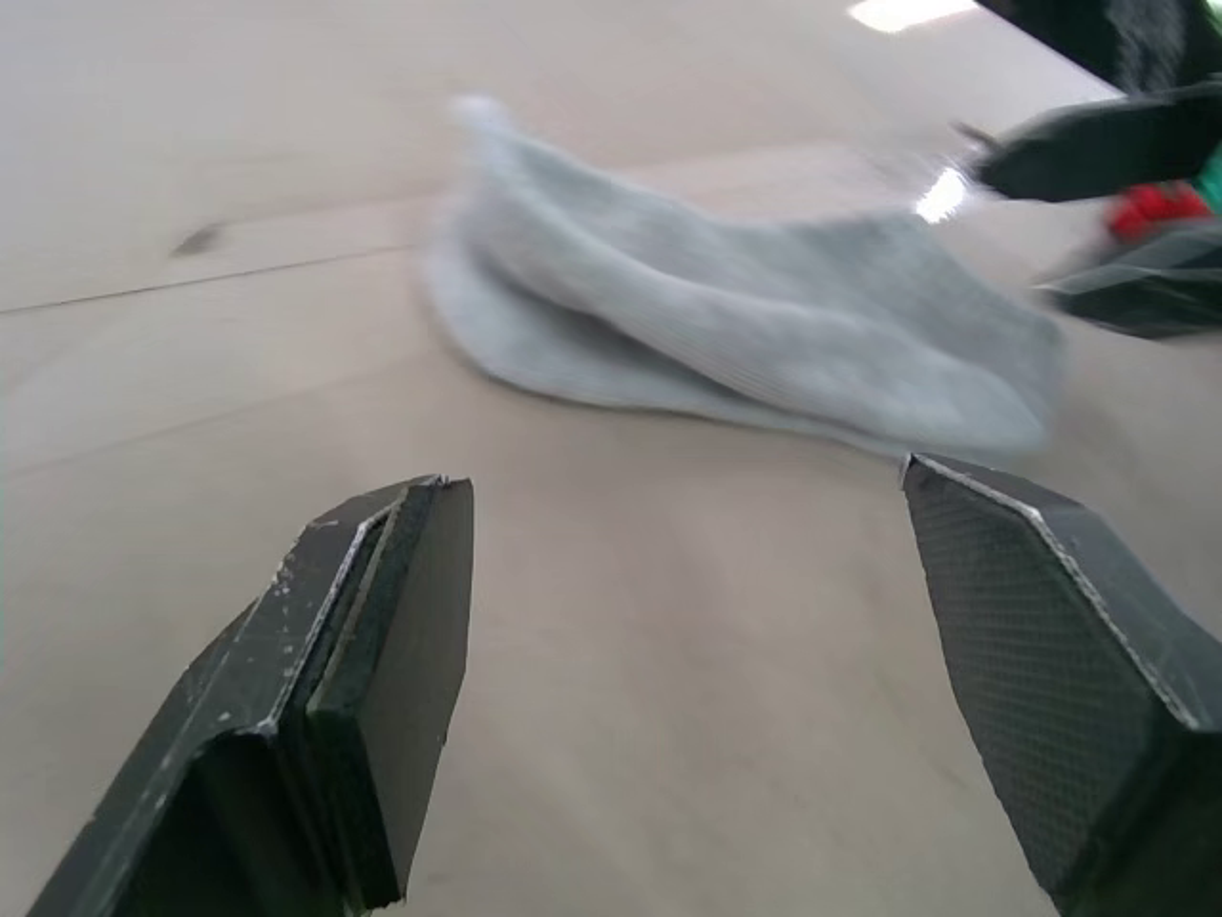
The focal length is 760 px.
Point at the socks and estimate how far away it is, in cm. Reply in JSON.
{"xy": [747, 335], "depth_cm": 19.8}
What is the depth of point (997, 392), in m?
0.23
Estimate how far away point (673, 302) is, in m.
0.20
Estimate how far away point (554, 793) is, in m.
0.12
